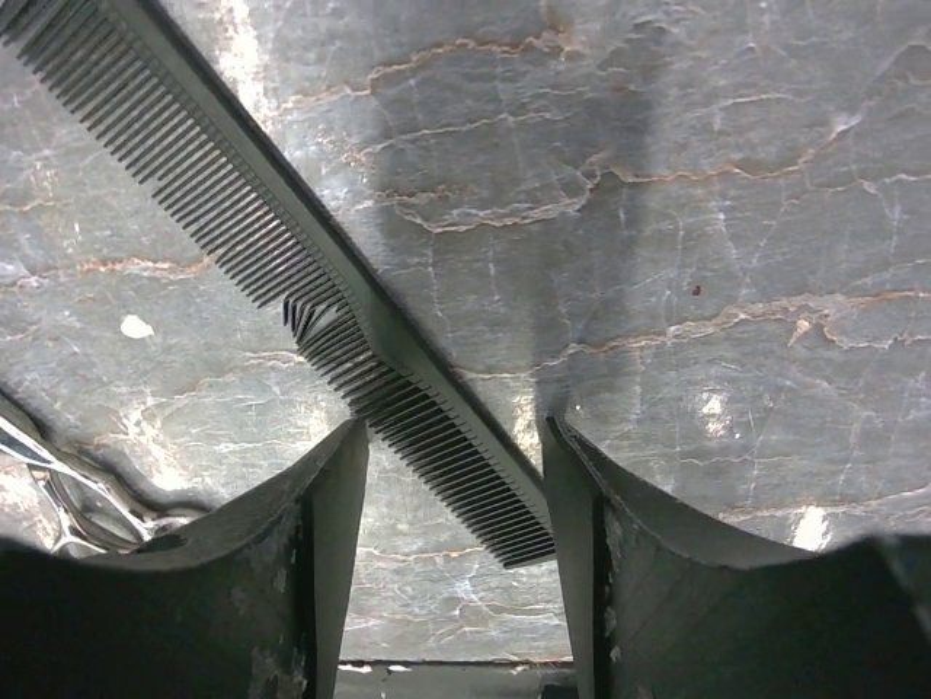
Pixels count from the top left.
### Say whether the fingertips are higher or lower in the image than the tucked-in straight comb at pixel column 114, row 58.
Lower.

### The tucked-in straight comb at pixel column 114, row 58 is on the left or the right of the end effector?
Left!

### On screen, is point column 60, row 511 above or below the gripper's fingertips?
Below.

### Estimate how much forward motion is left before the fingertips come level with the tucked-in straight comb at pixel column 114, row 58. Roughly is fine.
Approximately 1in.

